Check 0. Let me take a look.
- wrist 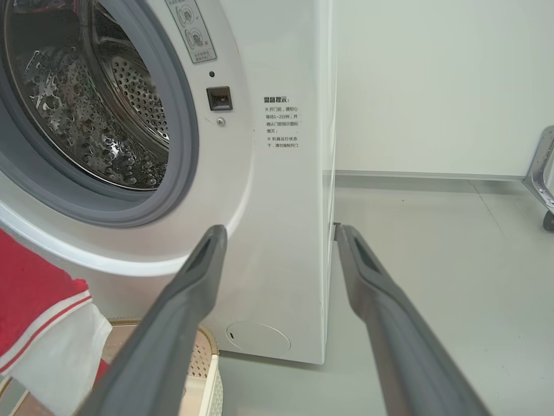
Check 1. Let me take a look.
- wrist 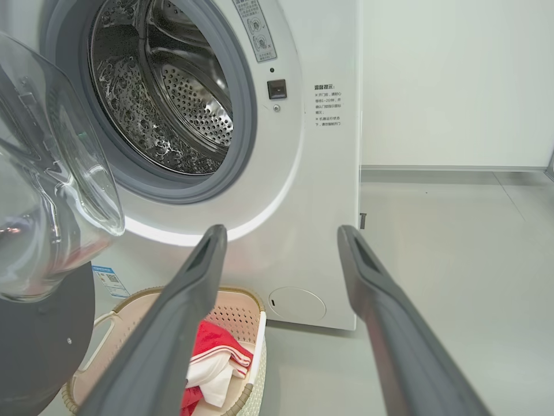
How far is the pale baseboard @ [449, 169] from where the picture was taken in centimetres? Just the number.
89.3
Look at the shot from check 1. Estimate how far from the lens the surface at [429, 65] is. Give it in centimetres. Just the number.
73.7
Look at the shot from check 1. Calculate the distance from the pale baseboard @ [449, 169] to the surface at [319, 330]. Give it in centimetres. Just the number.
67.4
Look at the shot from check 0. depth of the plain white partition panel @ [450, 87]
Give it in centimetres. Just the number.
69.7
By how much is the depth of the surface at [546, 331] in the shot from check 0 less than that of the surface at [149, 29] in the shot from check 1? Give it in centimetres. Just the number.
11.6
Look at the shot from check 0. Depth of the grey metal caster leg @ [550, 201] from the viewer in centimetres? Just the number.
71.2
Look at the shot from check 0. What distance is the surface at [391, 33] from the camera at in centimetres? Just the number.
65.3
